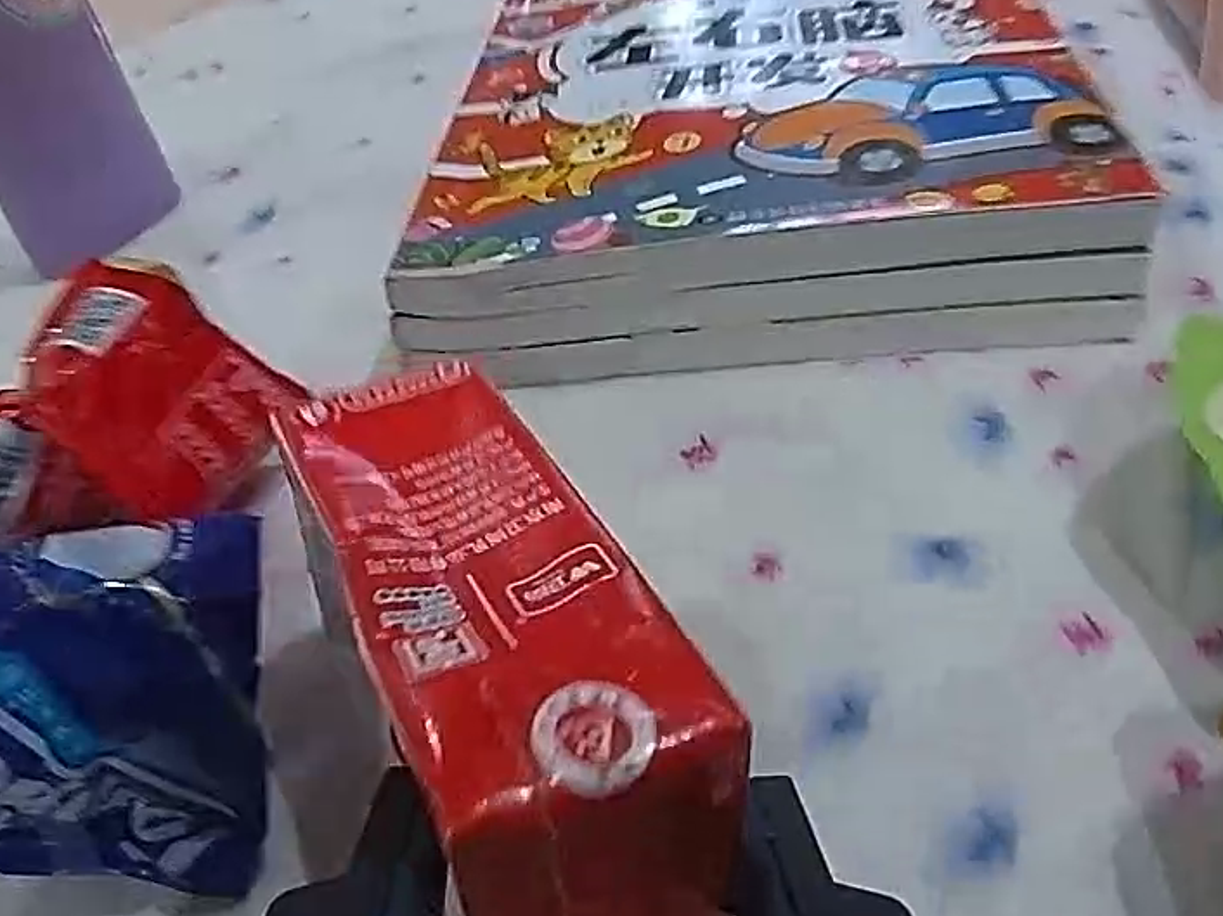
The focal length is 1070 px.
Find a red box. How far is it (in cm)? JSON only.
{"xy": [570, 740], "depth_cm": 10.1}
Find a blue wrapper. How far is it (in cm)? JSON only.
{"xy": [51, 709], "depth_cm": 13.2}
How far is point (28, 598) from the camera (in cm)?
13.3
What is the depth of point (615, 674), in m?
0.105
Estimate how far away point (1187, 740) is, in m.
0.132
